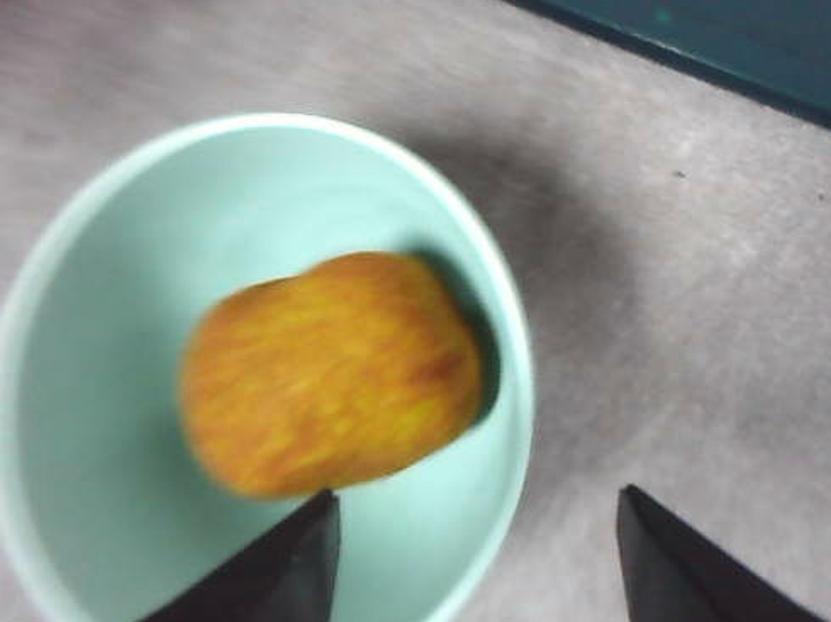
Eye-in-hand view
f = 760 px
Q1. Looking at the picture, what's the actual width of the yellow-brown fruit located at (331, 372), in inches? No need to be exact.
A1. About 2 in across.

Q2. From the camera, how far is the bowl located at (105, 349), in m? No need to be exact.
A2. I'd say 0.19 m.

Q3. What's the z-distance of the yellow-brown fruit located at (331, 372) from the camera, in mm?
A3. The yellow-brown fruit located at (331, 372) sits about 162 mm away.

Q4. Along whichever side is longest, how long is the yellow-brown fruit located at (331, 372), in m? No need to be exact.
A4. Approximately 0.07 m.

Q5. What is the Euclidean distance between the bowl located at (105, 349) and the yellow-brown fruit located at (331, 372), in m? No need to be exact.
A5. roughly 0.07 m

